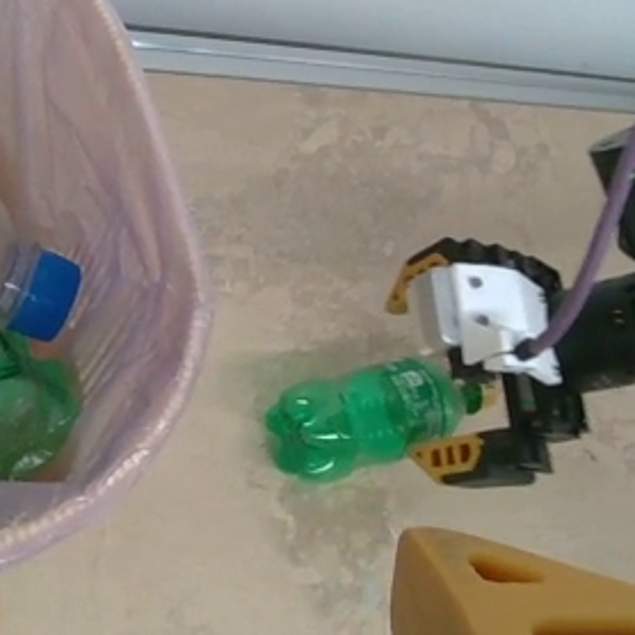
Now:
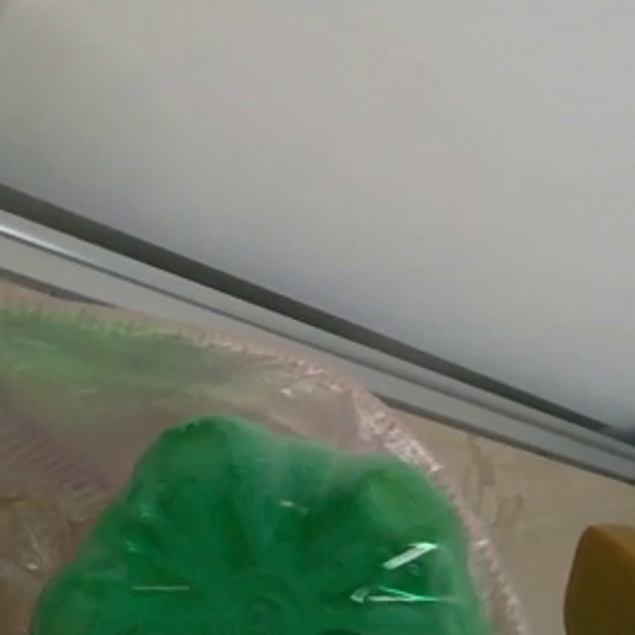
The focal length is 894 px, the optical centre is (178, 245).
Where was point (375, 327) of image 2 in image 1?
[367, 41]
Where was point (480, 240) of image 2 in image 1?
out of view
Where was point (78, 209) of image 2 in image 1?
hidden
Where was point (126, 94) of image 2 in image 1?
out of view
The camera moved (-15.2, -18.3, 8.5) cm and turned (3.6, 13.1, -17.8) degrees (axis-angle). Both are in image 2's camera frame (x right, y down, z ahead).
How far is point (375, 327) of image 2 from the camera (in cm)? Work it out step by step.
Same point in image 1: (367, 41)
Lens distortion: small
With the camera's turn undone = (367, 41) rotated by (-3.6, -13.1, 17.8) degrees = (205, 137)
Shift in y = 137 - 327 = -190 px
Pixels from centre = 137 - 245 = -108 px
Depth = (focal length * move down - pixels from centre * move ahead) / shift = (894 * (-18.3) - (-108) * 8.5) / (-190) = (-16360.2 - (-918)) / (-190) = -15442.2 / (-190) = 81.3 cm
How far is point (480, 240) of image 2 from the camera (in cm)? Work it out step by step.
Same point in image 1: out of view, so can't triangulate
Depth by eye ≈ 68.3 cm
